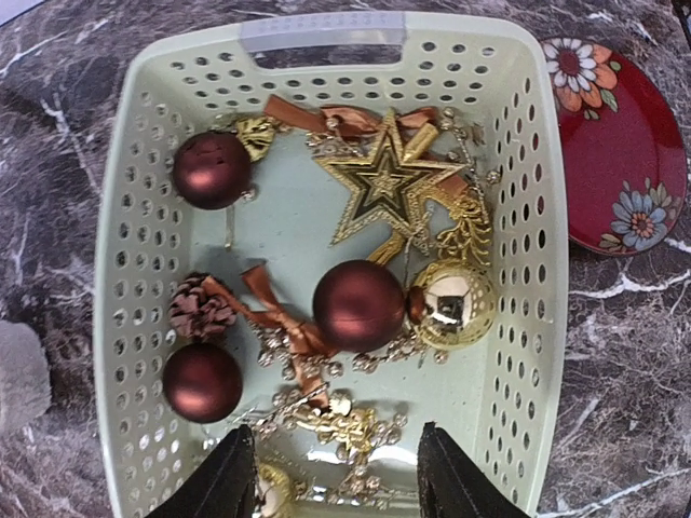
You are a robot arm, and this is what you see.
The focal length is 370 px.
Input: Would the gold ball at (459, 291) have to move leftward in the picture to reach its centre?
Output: yes
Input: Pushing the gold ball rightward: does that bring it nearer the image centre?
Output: no
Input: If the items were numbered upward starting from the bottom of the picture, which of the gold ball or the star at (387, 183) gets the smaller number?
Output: the gold ball
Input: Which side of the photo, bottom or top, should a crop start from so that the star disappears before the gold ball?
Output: top
